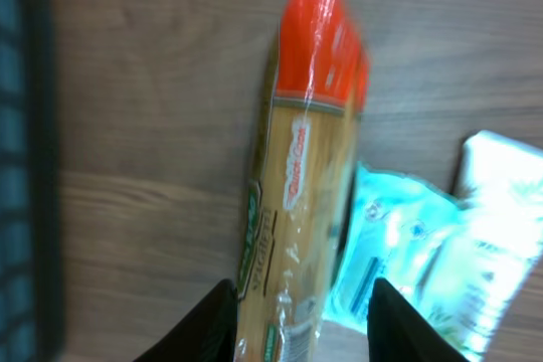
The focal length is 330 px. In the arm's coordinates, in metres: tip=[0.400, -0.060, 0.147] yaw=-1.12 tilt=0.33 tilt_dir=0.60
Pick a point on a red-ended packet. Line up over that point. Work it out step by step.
Red-ended packet: pixel (315, 85)
Going straight down, the gripper lands at: (305, 216)
Error right in the image: about 0.005 m
Error up in the image: about 0.074 m
Image right, in the arm's axes = (cos(yaw), sin(yaw)) = (cos(-1.12), sin(-1.12)) = (0.436, -0.900)
Image up, in the arm's axes = (-sin(yaw), cos(yaw)) = (0.900, 0.436)
Move = error right * image right + error up * image up = 0.005 * (0.436, -0.900) + 0.074 * (0.900, 0.436) = (0.069, 0.028) m
Goal = tip + move = (0.400, -0.060) + (0.069, 0.028) = (0.469, -0.032) m
Length of the move = sqrt(0.069^2 + 0.028^2) = 0.074 m
Lined up before moving (within 0.02 m)? 0.074 >= 0.02, so no
